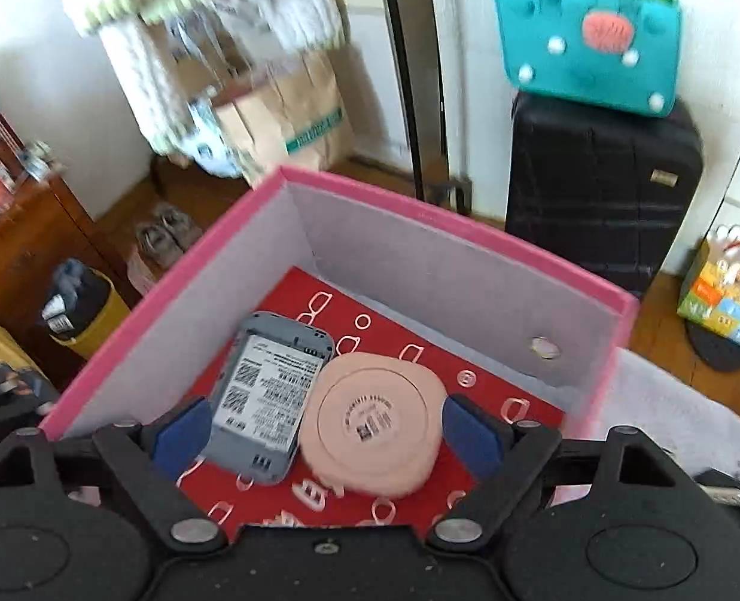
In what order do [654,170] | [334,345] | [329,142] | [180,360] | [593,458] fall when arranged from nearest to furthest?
[593,458] → [180,360] → [334,345] → [654,170] → [329,142]

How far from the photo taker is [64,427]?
18.6 centimetres

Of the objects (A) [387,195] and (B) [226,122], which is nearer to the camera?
(A) [387,195]

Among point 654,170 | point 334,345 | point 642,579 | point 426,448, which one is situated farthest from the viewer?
point 654,170

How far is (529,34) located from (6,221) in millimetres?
1164

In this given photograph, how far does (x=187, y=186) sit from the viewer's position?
1551 mm

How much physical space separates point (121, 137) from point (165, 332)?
1.47 meters

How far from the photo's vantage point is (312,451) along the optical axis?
0.738ft

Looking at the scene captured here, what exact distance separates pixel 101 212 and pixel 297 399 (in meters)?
1.51

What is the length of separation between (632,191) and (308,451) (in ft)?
2.43

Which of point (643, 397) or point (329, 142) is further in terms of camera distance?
point (329, 142)

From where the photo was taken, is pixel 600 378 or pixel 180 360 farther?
pixel 180 360

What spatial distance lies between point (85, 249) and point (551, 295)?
1186mm

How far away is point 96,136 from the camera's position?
1.24 meters

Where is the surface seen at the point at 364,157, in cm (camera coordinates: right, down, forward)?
(-1.5, -47.9, 144.5)

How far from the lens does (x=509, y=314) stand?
242mm

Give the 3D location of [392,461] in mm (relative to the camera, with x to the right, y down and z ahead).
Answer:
(12, 82, 219)

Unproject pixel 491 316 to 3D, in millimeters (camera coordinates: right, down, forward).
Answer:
(70, 9, 252)

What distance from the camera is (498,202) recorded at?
1.18 meters

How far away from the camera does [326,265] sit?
0.31 metres

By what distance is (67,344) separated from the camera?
2.939ft

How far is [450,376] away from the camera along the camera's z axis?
0.26 metres

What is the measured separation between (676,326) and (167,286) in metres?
1.16
